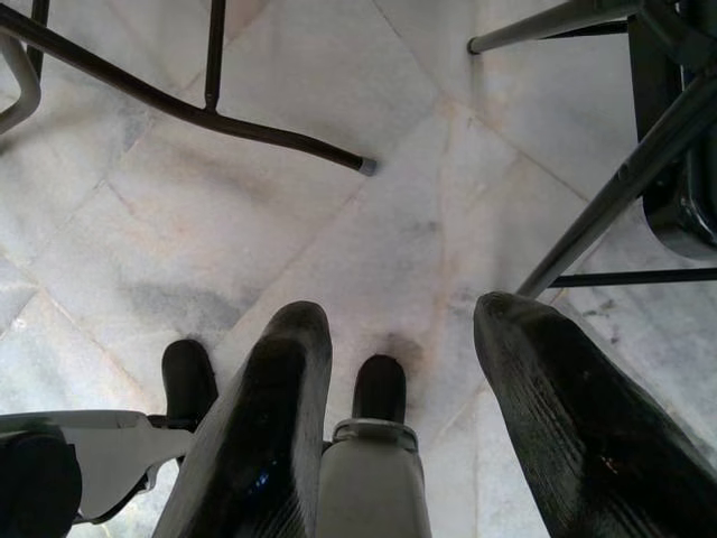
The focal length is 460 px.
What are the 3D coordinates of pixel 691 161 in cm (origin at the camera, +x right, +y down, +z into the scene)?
(18.6, -5.8, 25.4)

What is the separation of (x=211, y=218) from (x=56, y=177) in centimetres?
26.9

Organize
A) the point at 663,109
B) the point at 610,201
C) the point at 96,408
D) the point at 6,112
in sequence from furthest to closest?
the point at 96,408
the point at 6,112
the point at 610,201
the point at 663,109

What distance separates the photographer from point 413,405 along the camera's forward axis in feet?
2.12

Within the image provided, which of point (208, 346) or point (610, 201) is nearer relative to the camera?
point (610, 201)

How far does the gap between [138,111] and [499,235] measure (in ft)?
1.94

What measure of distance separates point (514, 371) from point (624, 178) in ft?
0.89

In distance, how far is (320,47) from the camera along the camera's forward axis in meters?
0.70

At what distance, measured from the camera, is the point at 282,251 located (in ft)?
2.21

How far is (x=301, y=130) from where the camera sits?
2.265 ft

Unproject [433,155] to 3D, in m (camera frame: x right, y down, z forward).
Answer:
(0.108, -0.163, 0.671)

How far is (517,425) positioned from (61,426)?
1.369 feet

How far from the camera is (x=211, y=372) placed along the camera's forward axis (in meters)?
0.66

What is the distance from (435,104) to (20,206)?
0.67m

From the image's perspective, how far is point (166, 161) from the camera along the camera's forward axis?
2.308ft

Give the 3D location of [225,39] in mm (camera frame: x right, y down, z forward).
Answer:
(-213, -357, 714)

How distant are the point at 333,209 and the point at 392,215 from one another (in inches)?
3.49

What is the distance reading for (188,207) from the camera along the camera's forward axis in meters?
0.69

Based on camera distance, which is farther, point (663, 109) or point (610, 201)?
point (610, 201)

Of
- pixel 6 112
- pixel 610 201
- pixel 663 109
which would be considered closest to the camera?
pixel 663 109

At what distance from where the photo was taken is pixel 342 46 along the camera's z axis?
0.69 metres

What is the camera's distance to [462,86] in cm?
67.6

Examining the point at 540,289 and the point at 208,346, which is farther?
the point at 208,346
